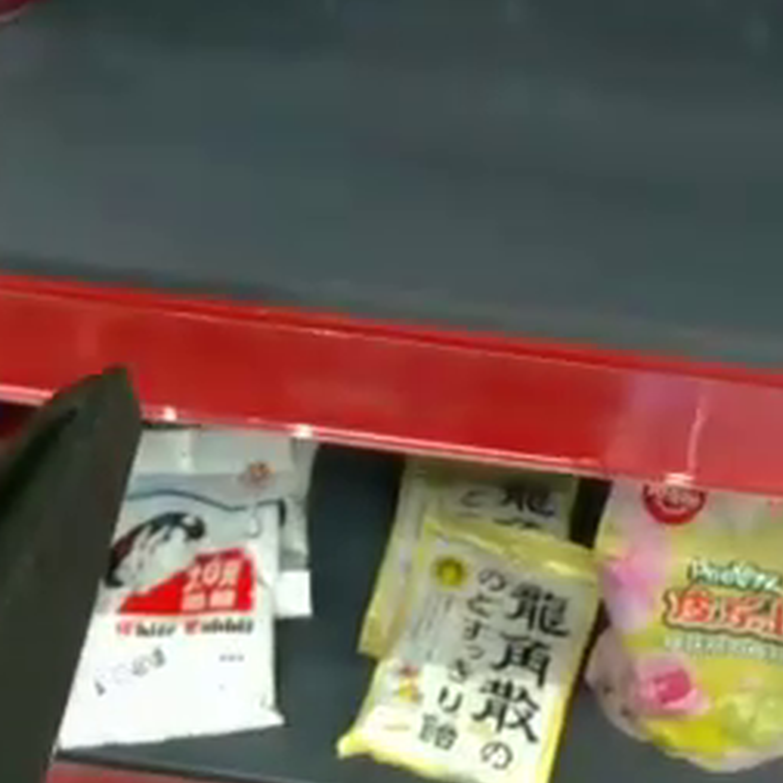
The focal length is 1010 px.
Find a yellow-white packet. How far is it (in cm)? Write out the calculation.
Pixel: (465, 704)
Opposite edges: (440, 777), (522, 530)
Apparent size = sqrt((522 - 440)^2 + (777 - 530)^2) = 260 px
Real size ≈ 18.8 cm
Distance = focal length * real size / apparent size = 1010 * 18.8 / 260 = 73.0 cm
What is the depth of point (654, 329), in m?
0.304
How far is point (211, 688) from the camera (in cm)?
66.0
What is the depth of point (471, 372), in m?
0.306
